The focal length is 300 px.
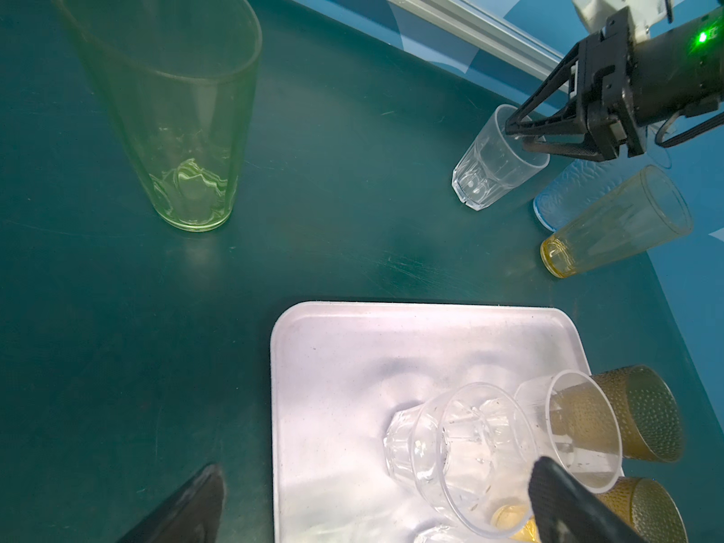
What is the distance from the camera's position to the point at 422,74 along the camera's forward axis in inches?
18.37

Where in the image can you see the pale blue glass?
(564, 197)

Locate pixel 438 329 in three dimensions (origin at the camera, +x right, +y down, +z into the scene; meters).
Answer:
(0.079, 0.057, 0.306)

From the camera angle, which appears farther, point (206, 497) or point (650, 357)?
point (650, 357)

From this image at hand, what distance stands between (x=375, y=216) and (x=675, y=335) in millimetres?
584

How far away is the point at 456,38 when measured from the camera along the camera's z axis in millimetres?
457

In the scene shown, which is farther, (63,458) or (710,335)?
(710,335)

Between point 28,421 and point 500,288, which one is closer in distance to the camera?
point 28,421

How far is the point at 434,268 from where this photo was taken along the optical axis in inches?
13.23

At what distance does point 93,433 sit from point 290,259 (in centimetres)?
16.6

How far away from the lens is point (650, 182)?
0.318 metres

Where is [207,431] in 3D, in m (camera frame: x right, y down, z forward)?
(-0.105, 0.102, 0.206)

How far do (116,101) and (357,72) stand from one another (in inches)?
12.75

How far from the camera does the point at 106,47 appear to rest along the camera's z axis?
0.429 ft

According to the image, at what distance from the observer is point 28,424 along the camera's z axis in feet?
0.583

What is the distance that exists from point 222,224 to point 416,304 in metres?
0.188

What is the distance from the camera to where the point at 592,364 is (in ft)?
1.255

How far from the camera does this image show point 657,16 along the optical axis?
245 millimetres
